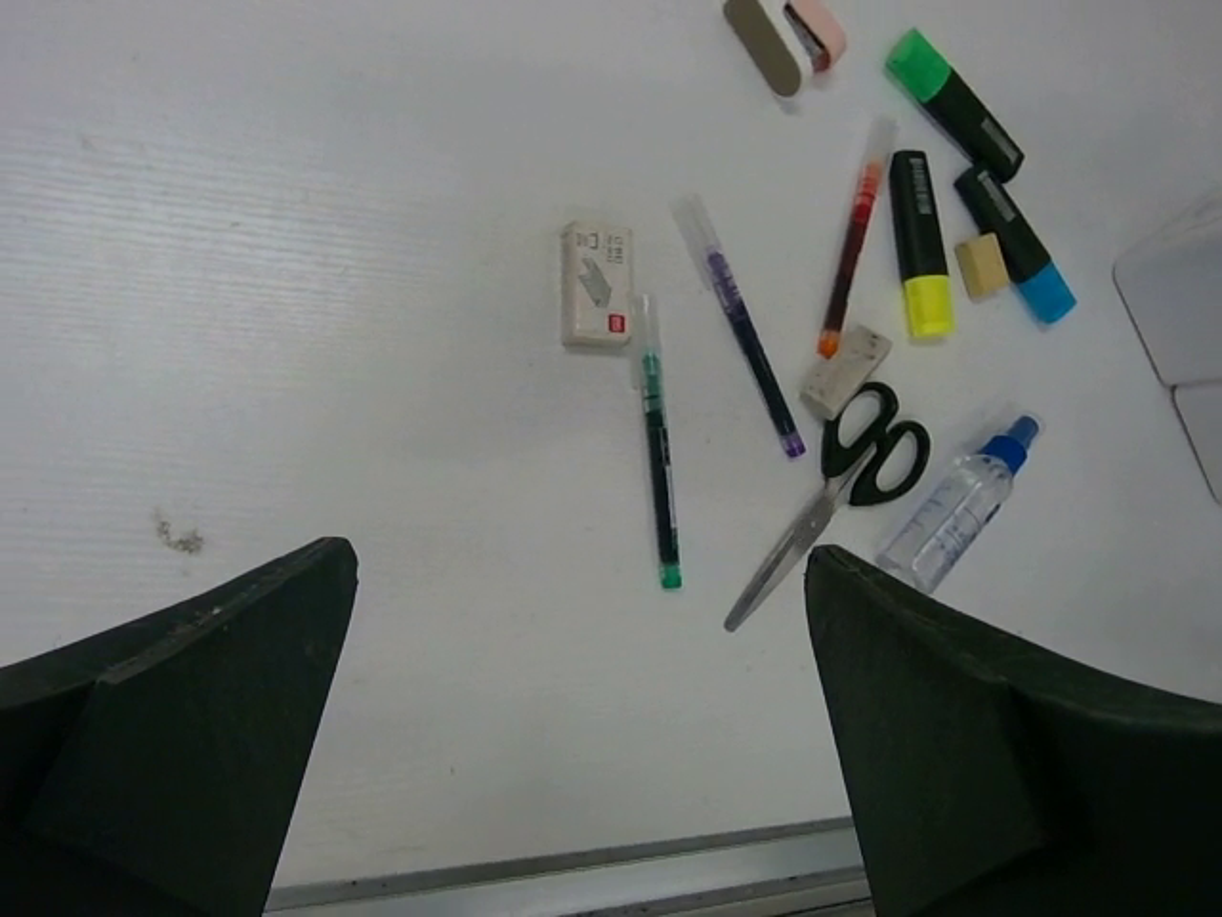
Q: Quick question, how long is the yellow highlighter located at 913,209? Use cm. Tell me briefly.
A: About 10.4 cm.
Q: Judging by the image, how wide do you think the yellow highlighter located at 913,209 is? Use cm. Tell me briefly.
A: Looks like 2.5 cm.
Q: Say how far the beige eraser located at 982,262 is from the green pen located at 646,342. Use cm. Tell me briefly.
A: roughly 21.7 cm
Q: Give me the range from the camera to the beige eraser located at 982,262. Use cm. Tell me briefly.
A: 42.6 cm.
